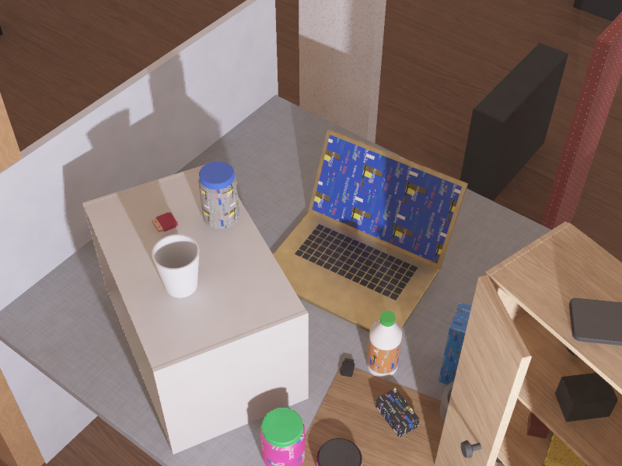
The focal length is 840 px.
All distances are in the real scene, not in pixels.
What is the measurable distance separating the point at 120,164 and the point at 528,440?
109.6cm

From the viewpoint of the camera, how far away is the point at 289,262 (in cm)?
193.4

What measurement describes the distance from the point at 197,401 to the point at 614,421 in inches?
28.17

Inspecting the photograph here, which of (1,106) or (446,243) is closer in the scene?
(1,106)

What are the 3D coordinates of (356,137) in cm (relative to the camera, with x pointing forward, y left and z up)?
(224.9, -12.1, 25.4)

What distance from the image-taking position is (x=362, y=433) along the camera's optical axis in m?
1.650

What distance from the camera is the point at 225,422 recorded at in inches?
64.07

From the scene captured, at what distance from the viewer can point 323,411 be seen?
5.524ft

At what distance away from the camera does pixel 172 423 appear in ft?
5.071

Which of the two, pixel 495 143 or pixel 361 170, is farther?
pixel 495 143

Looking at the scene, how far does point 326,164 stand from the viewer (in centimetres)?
197.9

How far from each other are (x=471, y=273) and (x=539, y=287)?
29.78 inches

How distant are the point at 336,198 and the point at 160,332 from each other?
670 mm

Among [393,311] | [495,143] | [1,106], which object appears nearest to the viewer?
[1,106]

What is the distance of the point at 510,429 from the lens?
4.725ft

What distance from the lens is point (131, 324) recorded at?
1821 millimetres

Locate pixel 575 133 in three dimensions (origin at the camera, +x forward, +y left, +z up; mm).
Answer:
(2413, -758, 286)

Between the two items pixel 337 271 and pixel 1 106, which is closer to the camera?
pixel 1 106

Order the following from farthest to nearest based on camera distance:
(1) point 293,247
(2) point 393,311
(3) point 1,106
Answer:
(1) point 293,247
(2) point 393,311
(3) point 1,106

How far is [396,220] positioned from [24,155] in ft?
2.692

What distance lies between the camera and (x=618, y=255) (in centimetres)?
280.3

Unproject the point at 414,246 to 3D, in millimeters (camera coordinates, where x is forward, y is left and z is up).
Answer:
(1937, -237, -31)

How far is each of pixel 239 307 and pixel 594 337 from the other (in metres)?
0.638
